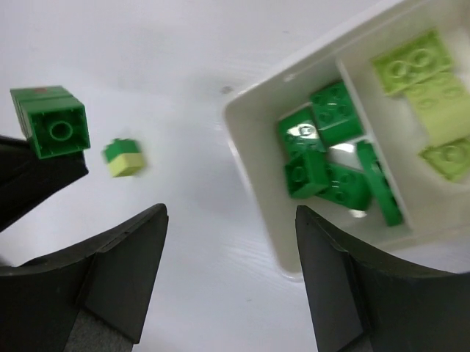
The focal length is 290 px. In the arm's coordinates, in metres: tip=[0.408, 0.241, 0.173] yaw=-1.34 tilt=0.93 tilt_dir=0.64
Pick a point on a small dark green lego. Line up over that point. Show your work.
Small dark green lego: at (338, 125)
Where the gripper would land: (296, 191)
Gap right in the image ≈ 0.032 m
Gap up in the image ≈ 0.056 m
Image right, in the arm's axes = (cos(yaw), sin(yaw)) = (cos(-1.34), sin(-1.34)) = (0.229, -0.973)
Image up, in the arm's axes = (-sin(yaw), cos(yaw)) = (0.973, 0.229)
Move = gap right · image right + gap up · image up = 0.032 · (0.229, -0.973) + 0.056 · (0.973, 0.229) = (0.062, -0.018) m
Target = tip + move = (0.408, 0.241) + (0.062, -0.018) = (0.470, 0.223) m
Length of the move = √(0.062² + (-0.018)²) = 0.065 m
Lined up already (within 0.02 m)? 0.065 ≥ 0.02, so no
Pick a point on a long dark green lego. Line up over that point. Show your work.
Long dark green lego: at (348, 190)
Where the gripper would land: (296, 191)
Gap right in the image ≈ 0.040 m
Gap up in the image ≈ 0.002 m
Image right, in the arm's axes = (cos(yaw), sin(yaw)) = (cos(-1.34), sin(-1.34)) = (0.229, -0.973)
Image up, in the arm's axes = (-sin(yaw), cos(yaw)) = (0.973, 0.229)
Move = gap right · image right + gap up · image up = 0.040 · (0.229, -0.973) + 0.002 · (0.973, 0.229) = (0.011, -0.038) m
Target = tip + move = (0.408, 0.241) + (0.011, -0.038) = (0.419, 0.203) m
Length of the move = √(0.011² + (-0.038)²) = 0.040 m
Lined up already (within 0.02 m)? 0.040 ≥ 0.02, so no
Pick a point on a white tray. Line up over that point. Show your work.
White tray: at (435, 204)
Where the gripper would land: (296, 191)
Gap right in the image ≈ 0.103 m
Gap up in the image ≈ -0.008 m
Image right, in the arm's axes = (cos(yaw), sin(yaw)) = (cos(-1.34), sin(-1.34)) = (0.229, -0.973)
Image up, in the arm's axes = (-sin(yaw), cos(yaw)) = (0.973, 0.229)
Move = gap right · image right + gap up · image up = 0.103 · (0.229, -0.973) + (-0.008) · (0.973, 0.229) = (0.016, -0.102) m
Target = tip + move = (0.408, 0.241) + (0.016, -0.102) = (0.424, 0.139) m
Length of the move = √(0.016² + (-0.102)²) = 0.103 m
Lined up already (within 0.02 m)? 0.103 ≥ 0.02, so no
